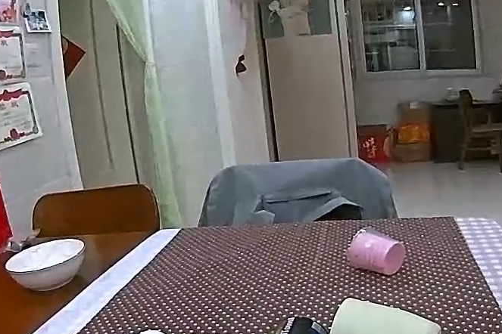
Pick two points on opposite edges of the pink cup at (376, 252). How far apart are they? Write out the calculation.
Real span ≈ 8.9 cm
Edge pixels: (349, 245), (404, 259)
Apparent span = sqrt((404 - 349)^2 + (259 - 245)^2) = 57 px
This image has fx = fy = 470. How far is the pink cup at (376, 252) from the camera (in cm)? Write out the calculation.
Distance from the camera = focal length * real span / apparent span = 470 * 8.9 / 57 = 73.4 cm
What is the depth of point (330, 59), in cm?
385.4
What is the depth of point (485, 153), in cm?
459.3
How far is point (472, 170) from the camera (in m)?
4.332
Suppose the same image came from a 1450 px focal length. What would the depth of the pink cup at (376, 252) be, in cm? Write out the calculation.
Distance from the camera = focal length * real span / apparent span = 1450 * 8.9 / 57 = 226.4 cm
